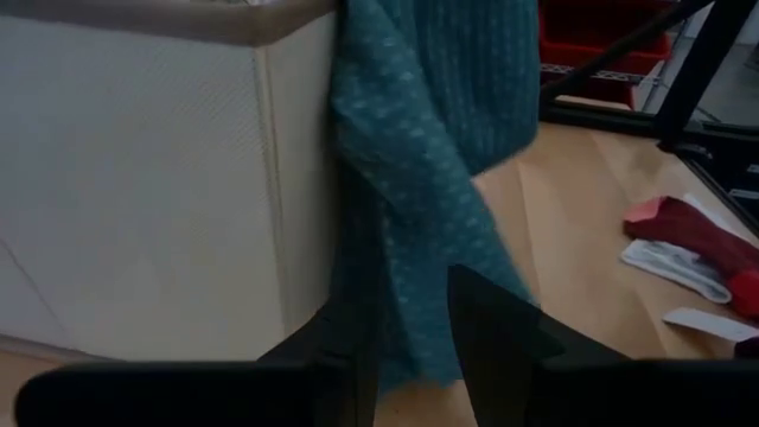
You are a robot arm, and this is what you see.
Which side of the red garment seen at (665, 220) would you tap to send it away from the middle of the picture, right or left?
Left
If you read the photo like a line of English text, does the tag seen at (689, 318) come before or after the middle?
After
